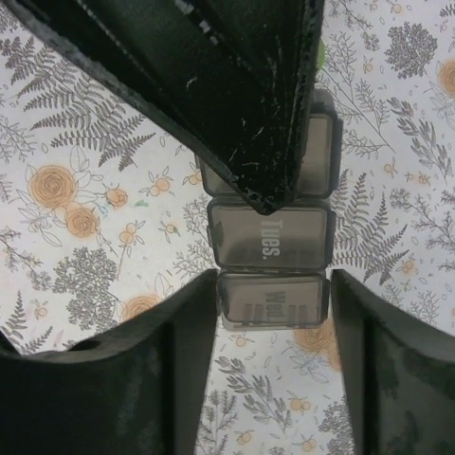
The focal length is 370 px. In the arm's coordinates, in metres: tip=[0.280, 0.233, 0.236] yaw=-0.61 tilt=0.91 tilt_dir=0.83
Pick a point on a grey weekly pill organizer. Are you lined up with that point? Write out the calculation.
Grey weekly pill organizer: pixel (271, 258)
Spot straight below the gripper: (272, 279)
Offset right in the image ≈ -0.004 m
Offset up in the image ≈ 0.011 m
Image right, in the arm's axes = (cos(yaw), sin(yaw)) = (cos(-0.61), sin(-0.61)) = (0.820, -0.573)
Image up, in the arm's axes = (-sin(yaw), cos(yaw)) = (0.573, 0.820)
Move = offset right × image right + offset up × image up = -0.004 × (0.820, -0.573) + 0.011 × (0.573, 0.820) = (0.003, 0.011) m
New position = tip + move = (0.280, 0.233) + (0.003, 0.011) = (0.283, 0.244) m
Length of the move = √(0.003² + 0.011²) = 0.011 m
Lined up (within 0.02 m)? 0.011 < 0.02, so yes
